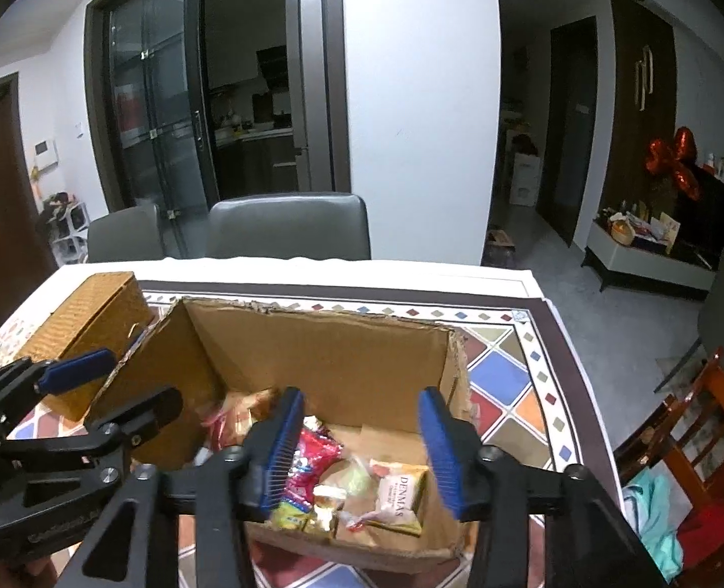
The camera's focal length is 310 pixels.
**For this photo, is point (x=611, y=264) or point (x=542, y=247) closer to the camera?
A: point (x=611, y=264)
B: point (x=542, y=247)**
A: point (x=611, y=264)

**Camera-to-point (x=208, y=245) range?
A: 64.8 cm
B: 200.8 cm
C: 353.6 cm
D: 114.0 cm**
A: 64.8 cm

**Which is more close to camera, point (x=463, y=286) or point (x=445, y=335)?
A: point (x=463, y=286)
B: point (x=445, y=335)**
B: point (x=445, y=335)

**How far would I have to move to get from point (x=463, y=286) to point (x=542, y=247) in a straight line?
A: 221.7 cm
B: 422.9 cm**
A: 221.7 cm

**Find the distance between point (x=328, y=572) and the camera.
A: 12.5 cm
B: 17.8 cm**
B: 17.8 cm

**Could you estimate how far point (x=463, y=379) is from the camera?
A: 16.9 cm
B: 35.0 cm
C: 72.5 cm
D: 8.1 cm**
A: 16.9 cm

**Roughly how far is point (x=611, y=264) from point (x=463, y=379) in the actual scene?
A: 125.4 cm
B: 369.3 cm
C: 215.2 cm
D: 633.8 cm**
C: 215.2 cm

